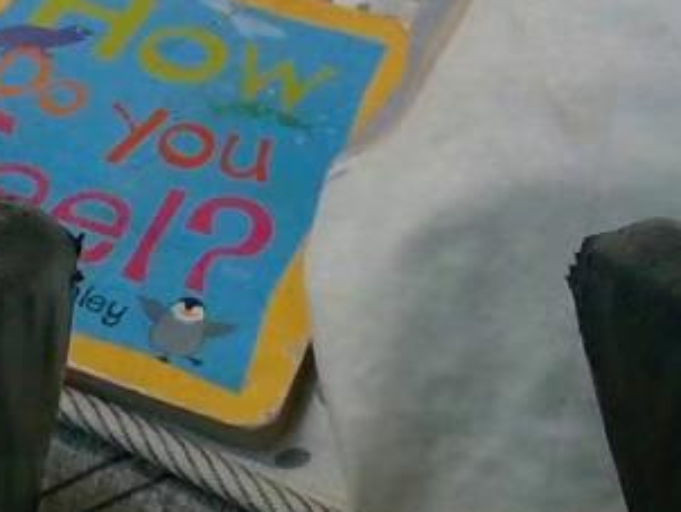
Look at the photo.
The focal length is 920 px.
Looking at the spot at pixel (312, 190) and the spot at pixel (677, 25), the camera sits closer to the spot at pixel (677, 25).
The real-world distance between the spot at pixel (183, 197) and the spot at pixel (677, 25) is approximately 6.0 in.
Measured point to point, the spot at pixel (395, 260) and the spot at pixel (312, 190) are 3.9 in apart.
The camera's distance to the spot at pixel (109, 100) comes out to 11.9 in.
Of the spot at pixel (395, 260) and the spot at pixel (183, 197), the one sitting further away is the spot at pixel (183, 197).
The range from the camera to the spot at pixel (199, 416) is 9.0 in.
